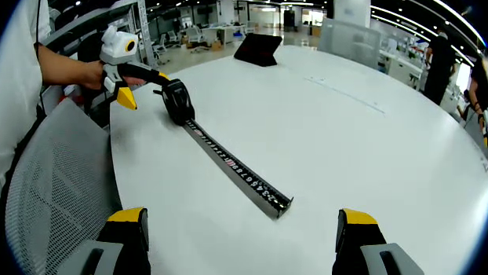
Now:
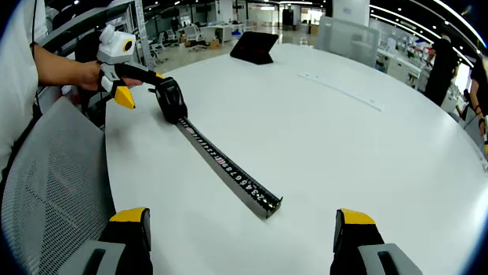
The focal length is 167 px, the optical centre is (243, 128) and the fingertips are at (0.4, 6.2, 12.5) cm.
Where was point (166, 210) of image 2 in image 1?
[170, 211]
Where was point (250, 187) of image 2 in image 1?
[261, 188]
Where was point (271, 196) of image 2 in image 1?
[282, 196]
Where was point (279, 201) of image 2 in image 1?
[290, 201]
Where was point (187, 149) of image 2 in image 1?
[195, 151]
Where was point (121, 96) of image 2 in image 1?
[123, 97]
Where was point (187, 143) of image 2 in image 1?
[195, 145]
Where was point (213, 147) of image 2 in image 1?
[222, 149]
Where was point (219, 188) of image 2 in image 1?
[228, 190]
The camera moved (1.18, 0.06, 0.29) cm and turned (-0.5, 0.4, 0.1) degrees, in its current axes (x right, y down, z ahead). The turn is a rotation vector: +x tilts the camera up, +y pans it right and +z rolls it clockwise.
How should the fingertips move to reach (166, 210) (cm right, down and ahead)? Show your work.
Same point in image 1: (170, 211)
Lens distortion: too large to triangulate
Depth by eye ≈ 17.5 cm
Right of the camera ≈ -9.6 cm
Down from the camera ≈ 10.4 cm
From the fingertips = (right, down, depth) − fingertips = (-9.6, 10.4, 17.5) − (0.4, 6.2, 12.5) = (-10.0, 4.2, 5.0) cm
Between the fingers? no
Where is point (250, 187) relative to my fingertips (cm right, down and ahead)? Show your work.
Same point in image 1: (261, 188)
Lens distortion: small
Without the rotation = (261, 188) rotated by (0.5, -0.4, -0.1) degrees = (260, 186)
Disparity in x = 260 − 250 = 10 px
Pixels from centre = 260 − 243 = 17 px
Depth = (focal length × move right − pixels from centre × move ahead) / disparity = (167 × 1.18 − 17 × 0.29) / 10 = (197.06 − 4.93) / 10 = 192.13 / 10 = 19.2 cm
Right of the camera ≈ 0.9 cm
Down from the camera ≈ 7.1 cm
From the fingertips = (right, down, depth) − fingertips = (0.9, 7.1, 19.2) − (0.4, 6.2, 12.5) = (0.5, 0.9, 6.7) cm
Between the fingers? no
